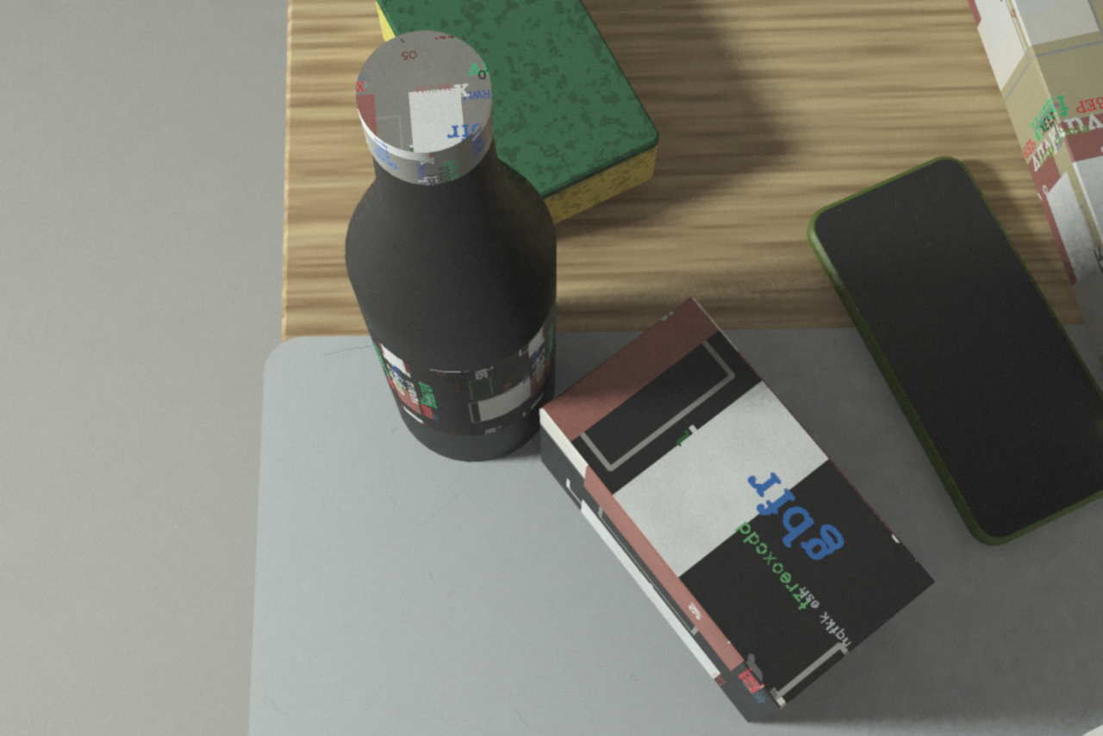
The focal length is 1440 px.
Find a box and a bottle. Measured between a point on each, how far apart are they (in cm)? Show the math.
Box: at (725, 511), depth ≈ 45.1 cm
Bottle: at (451, 254), depth ≈ 36.8 cm
Gap in the image plane ≈ 10.9 cm
Depth gap = 45.1 - 36.8 = 8.3 cm
Total distance = sqrt(gap in the image plane^2 + depth gap^2) = sqrt(10.9^2 + 8.3^2) = 13.7 cm
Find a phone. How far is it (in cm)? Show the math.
Pixel: (967, 347)
Edge pixels: (880, 182), (1064, 514)
Apparent size = sqrt((1064 - 880)^2 + (514 - 182)^2) = 380 px
Real size ≈ 14.2 cm
Distance = focal length * real size / apparent size = 1440 * 14.2 / 380 = 53.8 cm
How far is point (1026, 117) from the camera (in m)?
0.556
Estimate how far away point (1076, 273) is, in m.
0.544
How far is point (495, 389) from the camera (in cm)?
44.6
